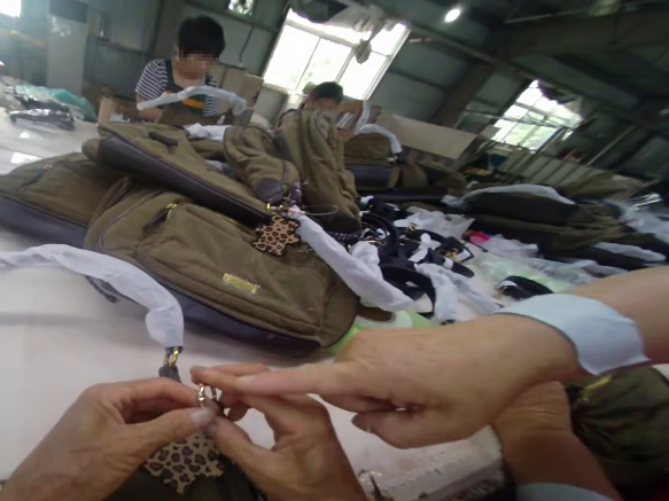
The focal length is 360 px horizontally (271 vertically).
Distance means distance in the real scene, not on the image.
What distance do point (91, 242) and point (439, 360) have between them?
32.2cm

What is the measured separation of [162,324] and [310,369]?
0.148 metres

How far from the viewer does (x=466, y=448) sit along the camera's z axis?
40.2 cm

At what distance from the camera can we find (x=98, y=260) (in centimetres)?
27.7

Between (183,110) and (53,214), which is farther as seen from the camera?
(183,110)

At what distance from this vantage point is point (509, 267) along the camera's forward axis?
3.532ft

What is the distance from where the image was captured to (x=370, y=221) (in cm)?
90.3

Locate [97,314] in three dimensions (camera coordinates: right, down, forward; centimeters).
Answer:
(-25.5, 9.2, 33.6)

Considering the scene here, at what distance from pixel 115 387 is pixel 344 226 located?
0.419m

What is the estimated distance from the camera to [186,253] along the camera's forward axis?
1.150ft

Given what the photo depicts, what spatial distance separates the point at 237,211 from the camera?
0.427 m

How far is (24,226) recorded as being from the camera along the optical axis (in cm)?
36.2

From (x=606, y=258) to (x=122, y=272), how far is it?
1356 mm

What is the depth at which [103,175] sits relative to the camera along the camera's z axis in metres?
0.453

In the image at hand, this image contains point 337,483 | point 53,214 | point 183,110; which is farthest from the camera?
point 183,110

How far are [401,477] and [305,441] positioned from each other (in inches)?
7.59

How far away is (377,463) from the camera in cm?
33.7

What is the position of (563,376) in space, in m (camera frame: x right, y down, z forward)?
(0.117, 0.093, 0.249)

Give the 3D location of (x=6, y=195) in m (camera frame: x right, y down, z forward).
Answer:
(-0.403, -0.104, 0.357)

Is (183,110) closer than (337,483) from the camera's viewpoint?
No

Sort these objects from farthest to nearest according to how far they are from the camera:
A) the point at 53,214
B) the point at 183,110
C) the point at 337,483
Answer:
1. the point at 183,110
2. the point at 53,214
3. the point at 337,483

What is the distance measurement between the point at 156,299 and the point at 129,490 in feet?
0.594
